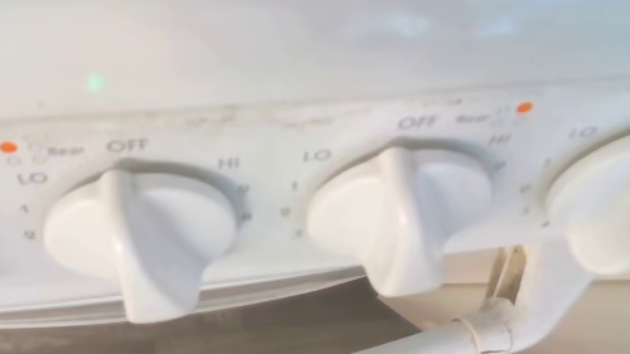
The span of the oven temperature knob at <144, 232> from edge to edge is 4.0 cm.
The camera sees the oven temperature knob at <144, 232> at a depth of 18.4 cm.
